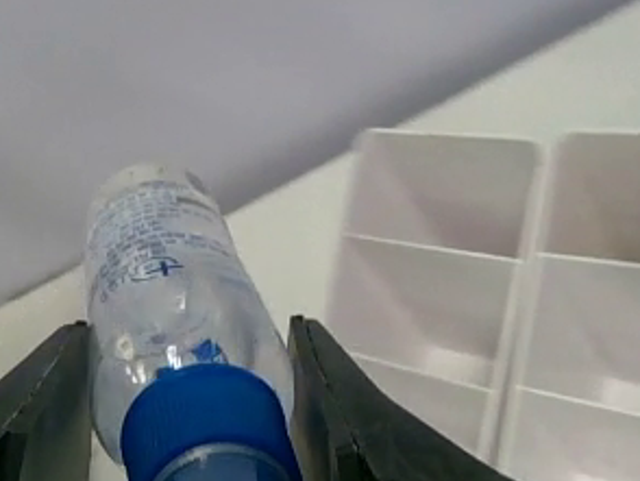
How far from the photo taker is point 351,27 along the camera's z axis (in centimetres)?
58.4

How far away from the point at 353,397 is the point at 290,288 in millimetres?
479

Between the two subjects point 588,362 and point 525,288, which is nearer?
point 525,288

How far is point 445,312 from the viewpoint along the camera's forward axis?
1.475 feet

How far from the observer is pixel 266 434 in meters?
0.108

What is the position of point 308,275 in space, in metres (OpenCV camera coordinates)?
(-0.009, 0.023, 0.586)

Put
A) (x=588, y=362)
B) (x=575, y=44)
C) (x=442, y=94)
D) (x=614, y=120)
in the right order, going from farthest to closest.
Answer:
(x=442, y=94) → (x=575, y=44) → (x=614, y=120) → (x=588, y=362)

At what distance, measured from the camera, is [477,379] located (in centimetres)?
47.2

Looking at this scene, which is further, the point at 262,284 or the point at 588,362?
the point at 262,284

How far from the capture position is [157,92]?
59.8cm

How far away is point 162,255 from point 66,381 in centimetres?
3.1

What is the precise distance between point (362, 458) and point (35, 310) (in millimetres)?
664

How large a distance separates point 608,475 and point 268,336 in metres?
0.313

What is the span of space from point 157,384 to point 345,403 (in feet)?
0.085

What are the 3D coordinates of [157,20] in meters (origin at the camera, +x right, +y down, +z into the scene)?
(-0.108, -0.145, 0.559)

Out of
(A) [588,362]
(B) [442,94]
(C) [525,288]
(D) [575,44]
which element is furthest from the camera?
(B) [442,94]

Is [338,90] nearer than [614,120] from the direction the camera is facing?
No

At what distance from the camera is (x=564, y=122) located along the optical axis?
0.553 metres

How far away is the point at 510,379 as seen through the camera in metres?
0.361

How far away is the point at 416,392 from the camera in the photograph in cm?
40.8

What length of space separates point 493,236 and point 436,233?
0.031 m

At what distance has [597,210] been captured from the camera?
379 millimetres

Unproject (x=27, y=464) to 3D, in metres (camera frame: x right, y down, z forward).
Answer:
(-0.031, 0.023, 0.087)
